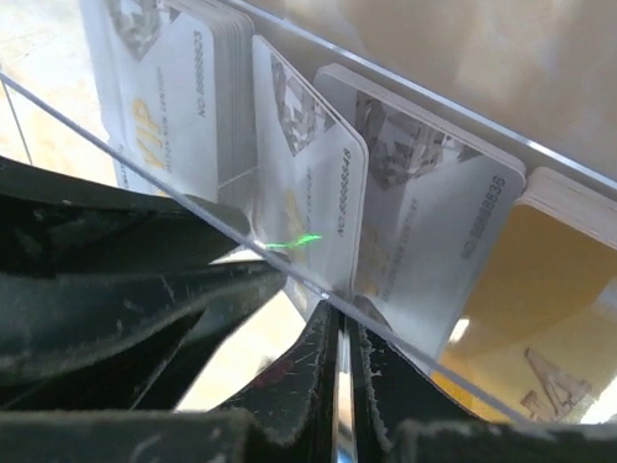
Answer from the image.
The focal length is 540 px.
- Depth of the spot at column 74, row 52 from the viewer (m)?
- approximately 0.211 metres
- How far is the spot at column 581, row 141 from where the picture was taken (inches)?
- approximately 4.1 inches
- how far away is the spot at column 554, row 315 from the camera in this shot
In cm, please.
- approximately 10.6 centimetres
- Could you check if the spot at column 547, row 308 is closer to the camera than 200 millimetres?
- yes
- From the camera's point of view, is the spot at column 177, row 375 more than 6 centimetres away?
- yes
